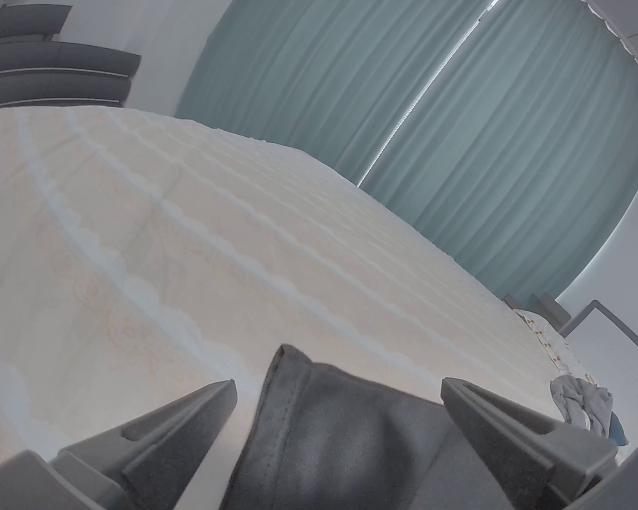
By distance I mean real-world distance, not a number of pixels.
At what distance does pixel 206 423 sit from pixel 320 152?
1.457 metres

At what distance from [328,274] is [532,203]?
5.167ft

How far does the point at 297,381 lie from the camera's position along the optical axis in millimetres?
98

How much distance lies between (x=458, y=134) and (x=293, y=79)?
1053 millimetres

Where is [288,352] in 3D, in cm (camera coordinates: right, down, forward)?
(-1.7, 5.1, 11.0)

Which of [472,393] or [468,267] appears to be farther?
[468,267]

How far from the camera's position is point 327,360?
0.421 feet

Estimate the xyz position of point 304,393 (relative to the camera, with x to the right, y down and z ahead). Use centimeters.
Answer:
(-0.8, 6.6, 9.5)

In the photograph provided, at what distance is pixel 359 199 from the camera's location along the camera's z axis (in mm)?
754

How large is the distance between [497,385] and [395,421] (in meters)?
0.226

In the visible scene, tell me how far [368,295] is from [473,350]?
189 millimetres

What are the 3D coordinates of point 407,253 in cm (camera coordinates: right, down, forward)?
(19.8, -0.4, 48.0)

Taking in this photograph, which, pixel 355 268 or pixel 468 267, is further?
pixel 468 267

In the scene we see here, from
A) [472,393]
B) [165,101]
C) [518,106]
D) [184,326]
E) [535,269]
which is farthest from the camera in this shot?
[165,101]

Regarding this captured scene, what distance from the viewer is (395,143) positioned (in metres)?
1.194

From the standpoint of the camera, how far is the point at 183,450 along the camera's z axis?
0.049m

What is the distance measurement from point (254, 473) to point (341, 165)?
1424 millimetres

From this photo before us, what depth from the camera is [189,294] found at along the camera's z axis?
0.116 m

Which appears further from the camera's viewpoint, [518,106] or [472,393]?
[518,106]

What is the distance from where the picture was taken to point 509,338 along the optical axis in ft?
1.466

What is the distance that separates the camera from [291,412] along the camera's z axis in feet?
0.278

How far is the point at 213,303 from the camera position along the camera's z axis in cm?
12.0

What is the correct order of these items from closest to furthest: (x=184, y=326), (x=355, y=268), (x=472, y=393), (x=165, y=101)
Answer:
(x=472, y=393) → (x=184, y=326) → (x=355, y=268) → (x=165, y=101)
